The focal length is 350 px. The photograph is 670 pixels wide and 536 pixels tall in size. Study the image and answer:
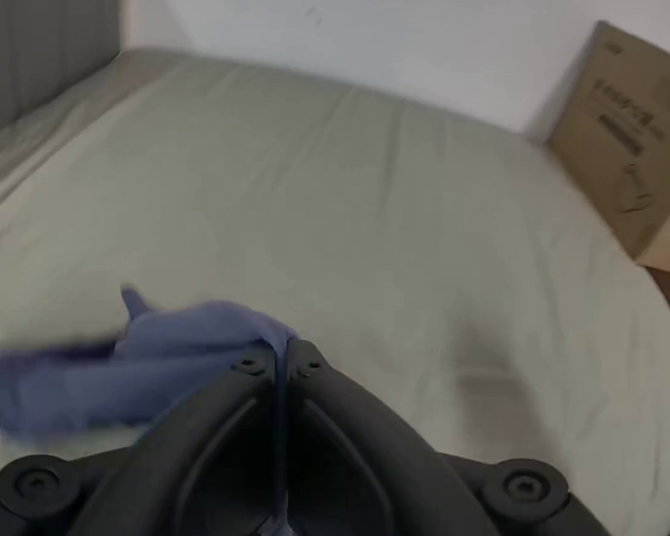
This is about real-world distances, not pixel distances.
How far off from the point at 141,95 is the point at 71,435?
677 millimetres

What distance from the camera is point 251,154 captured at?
1.844 ft

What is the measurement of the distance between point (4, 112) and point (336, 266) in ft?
2.266

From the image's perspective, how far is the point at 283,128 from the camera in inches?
25.57

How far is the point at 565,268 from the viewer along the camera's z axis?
59.5 centimetres

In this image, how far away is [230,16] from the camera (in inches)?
31.36

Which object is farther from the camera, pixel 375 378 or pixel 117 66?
pixel 117 66

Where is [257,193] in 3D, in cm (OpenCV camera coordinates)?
(-11.4, -10.9, 50.3)

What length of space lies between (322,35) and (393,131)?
39.8cm

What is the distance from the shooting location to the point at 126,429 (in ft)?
0.794

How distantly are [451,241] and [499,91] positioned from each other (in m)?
0.763

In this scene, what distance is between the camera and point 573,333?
1.595 feet

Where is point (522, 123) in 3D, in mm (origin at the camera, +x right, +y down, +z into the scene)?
(681, -470, 1067)

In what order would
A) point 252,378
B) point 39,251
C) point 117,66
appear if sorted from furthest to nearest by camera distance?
point 117,66 → point 39,251 → point 252,378

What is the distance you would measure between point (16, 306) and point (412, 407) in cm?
43.7

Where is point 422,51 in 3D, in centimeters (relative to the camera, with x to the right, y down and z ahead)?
(28.4, -62.6, 89.2)

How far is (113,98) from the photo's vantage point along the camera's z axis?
0.582 m

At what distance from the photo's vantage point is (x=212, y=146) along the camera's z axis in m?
0.553

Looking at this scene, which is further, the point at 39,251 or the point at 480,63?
the point at 480,63

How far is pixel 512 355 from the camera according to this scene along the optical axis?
433 mm

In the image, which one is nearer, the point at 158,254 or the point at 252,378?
the point at 252,378

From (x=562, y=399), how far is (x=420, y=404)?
22.2 cm

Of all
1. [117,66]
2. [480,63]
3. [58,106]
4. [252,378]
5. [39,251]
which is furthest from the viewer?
[480,63]
